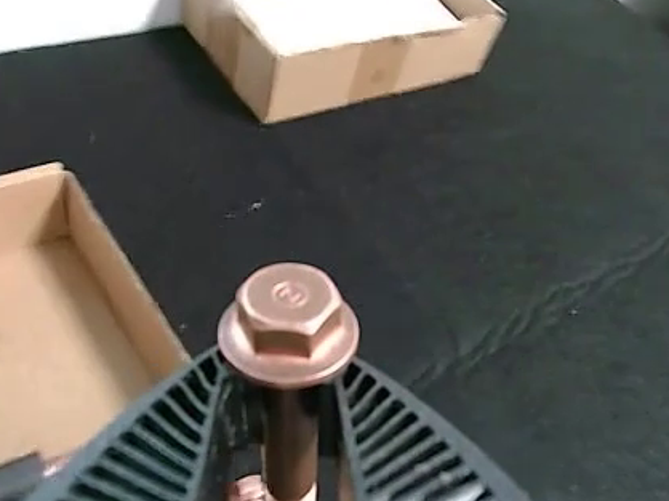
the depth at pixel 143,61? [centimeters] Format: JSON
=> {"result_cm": 43.0}
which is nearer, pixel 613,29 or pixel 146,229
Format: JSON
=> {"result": "pixel 146,229"}
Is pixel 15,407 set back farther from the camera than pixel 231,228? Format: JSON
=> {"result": false}
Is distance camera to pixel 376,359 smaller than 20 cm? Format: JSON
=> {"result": false}
